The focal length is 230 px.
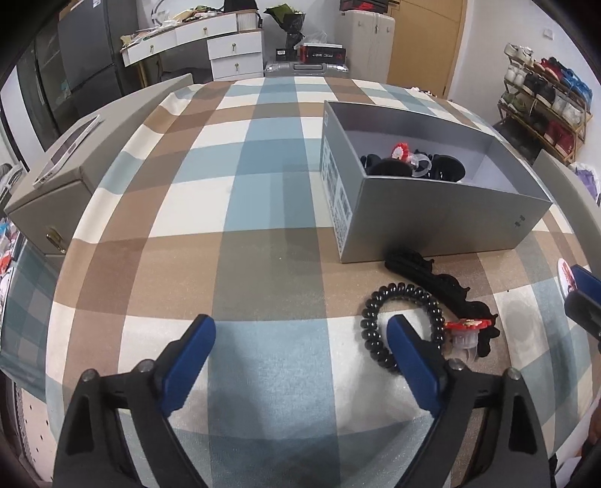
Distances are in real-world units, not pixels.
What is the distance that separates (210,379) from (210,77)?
190.7cm

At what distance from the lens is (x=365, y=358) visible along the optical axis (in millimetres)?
108

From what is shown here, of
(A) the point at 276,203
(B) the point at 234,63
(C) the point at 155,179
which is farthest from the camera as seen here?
(B) the point at 234,63

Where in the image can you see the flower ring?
(466,338)

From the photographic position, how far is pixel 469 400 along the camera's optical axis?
4.6 centimetres

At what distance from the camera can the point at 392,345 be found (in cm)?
10.2

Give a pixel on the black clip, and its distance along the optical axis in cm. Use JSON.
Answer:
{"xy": [443, 285], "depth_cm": 12.0}

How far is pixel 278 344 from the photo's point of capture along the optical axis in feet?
0.37

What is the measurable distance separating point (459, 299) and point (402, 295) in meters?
0.04

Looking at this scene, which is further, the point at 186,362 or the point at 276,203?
the point at 276,203

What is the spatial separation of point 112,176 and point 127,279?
5.68 inches

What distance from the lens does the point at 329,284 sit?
5.19 inches

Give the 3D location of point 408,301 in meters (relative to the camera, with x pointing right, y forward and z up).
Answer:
(0.064, 0.125, -0.027)

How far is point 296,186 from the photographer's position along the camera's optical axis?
17.9 cm

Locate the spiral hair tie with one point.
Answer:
(370, 324)

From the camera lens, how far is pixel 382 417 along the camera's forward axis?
90 millimetres

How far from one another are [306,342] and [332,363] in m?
0.02

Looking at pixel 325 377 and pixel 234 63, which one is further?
pixel 234 63

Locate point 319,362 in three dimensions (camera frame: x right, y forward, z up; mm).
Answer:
(9, 108, -53)

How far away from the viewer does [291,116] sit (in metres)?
0.26
